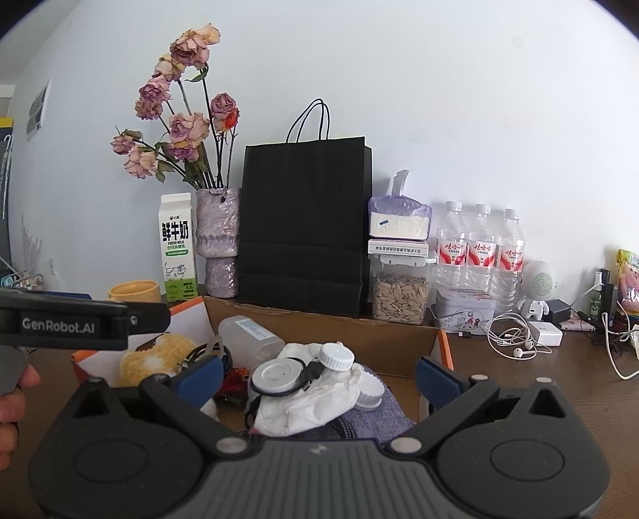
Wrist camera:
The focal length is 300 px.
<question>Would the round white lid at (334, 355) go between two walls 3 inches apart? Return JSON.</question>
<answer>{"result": true}</answer>
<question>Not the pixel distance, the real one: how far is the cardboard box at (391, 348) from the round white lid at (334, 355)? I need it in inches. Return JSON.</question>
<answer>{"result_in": 5.0}</answer>
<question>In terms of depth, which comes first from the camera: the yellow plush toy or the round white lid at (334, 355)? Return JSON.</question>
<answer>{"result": "round white lid"}</answer>
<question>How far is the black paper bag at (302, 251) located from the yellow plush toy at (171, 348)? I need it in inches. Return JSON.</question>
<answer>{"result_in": 12.8}</answer>
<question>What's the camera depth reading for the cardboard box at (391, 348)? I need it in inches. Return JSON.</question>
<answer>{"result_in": 13.2}</answer>
